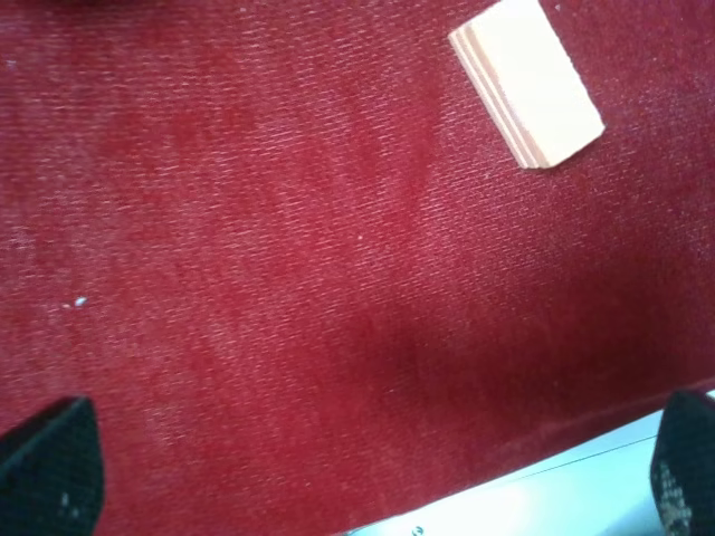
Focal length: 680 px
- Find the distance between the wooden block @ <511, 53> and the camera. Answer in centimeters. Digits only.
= 25.7
